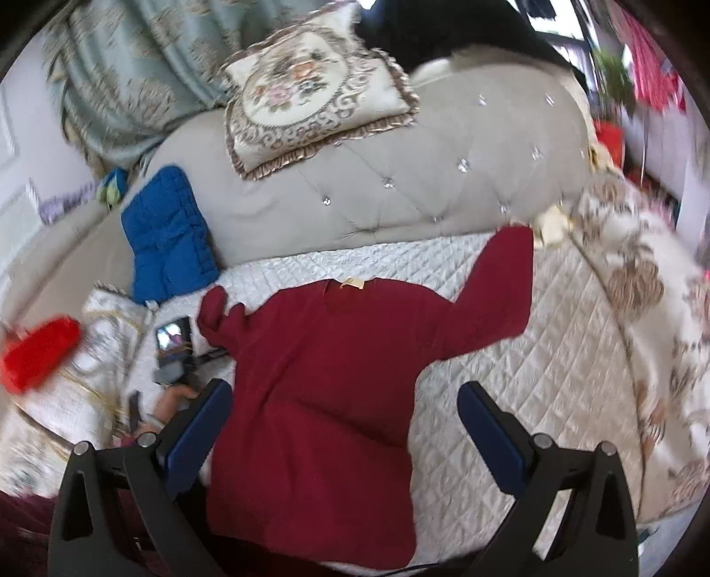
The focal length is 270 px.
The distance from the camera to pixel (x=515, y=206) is 476 mm.
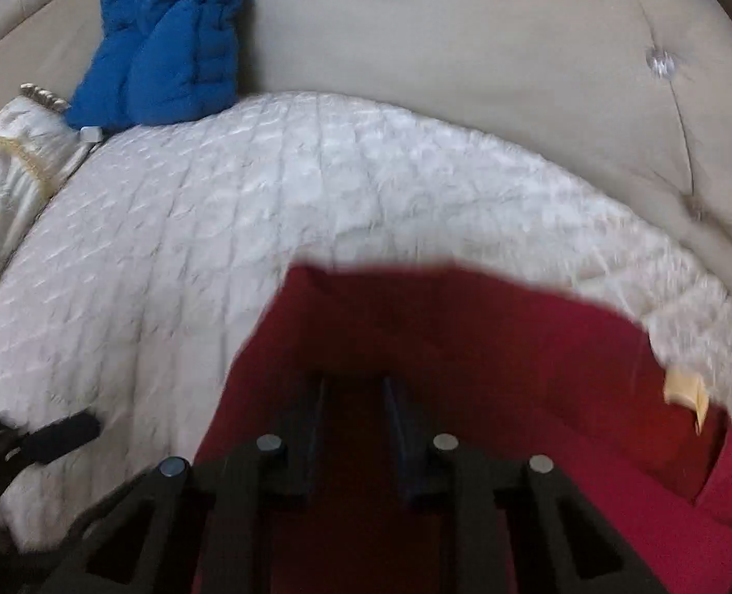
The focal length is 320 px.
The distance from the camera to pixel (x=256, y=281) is 170 mm.
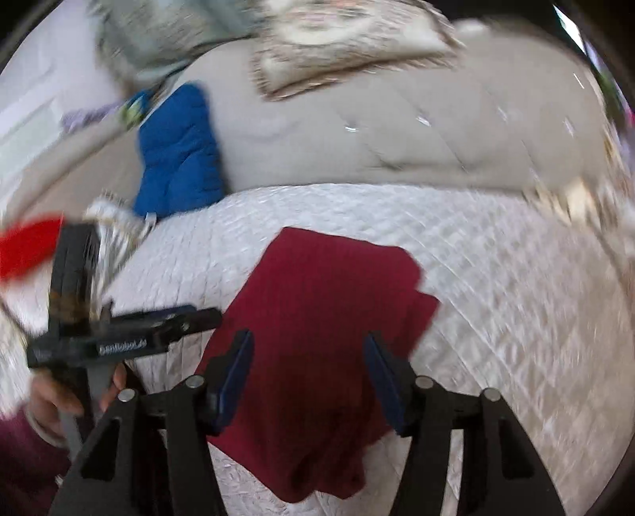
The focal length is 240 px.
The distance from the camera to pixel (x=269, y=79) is 447 mm.
